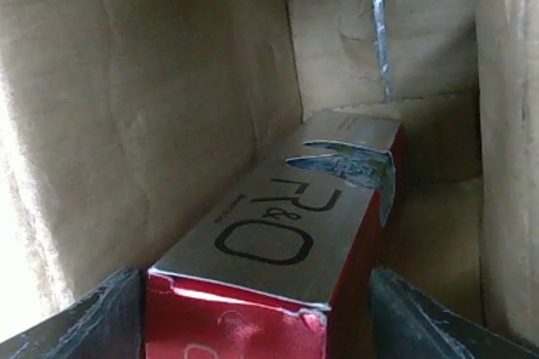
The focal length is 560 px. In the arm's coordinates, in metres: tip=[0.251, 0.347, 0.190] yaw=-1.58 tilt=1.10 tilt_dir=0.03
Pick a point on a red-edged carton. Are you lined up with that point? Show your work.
Red-edged carton: at (255, 299)
Where the gripper would land if lowered vertically: (259, 285)
Gap right in the picture ≈ 0.001 m
Gap up in the picture ≈ -0.005 m
Picture right, in the arm's axes = (cos(yaw), sin(yaw)) = (cos(-1.58), sin(-1.58)) = (-0.009, -1.000)
Picture up, in the arm's axes = (-sin(yaw), cos(yaw)) = (1.000, -0.009)
Move = gap right × picture right + gap up × picture up = 0.001 × (-0.009, -1.000) + (-0.005) × (1.000, -0.009) = (-0.005, -0.001) m
New position = tip + move = (0.251, 0.347) + (-0.005, -0.001) = (0.246, 0.346) m
Length of the move = √((-0.005)² + (-0.001)²) = 0.005 m
Lined up (within 0.02 m)? 0.005 < 0.02, so yes
